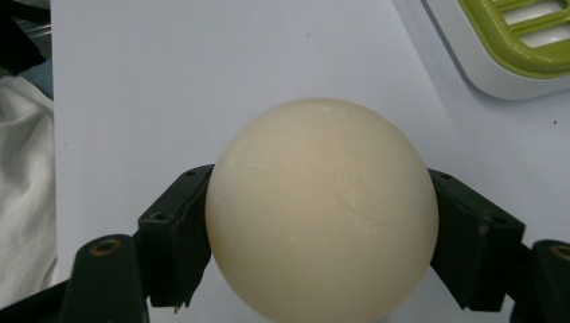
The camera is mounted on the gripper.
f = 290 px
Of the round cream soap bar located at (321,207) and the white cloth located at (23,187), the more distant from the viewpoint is the white cloth.
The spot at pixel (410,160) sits 7.5 cm from the camera.
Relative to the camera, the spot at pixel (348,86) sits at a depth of 16.5 cm.
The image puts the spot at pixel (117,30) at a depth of 19.3 cm.
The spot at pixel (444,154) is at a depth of 14.8 cm.
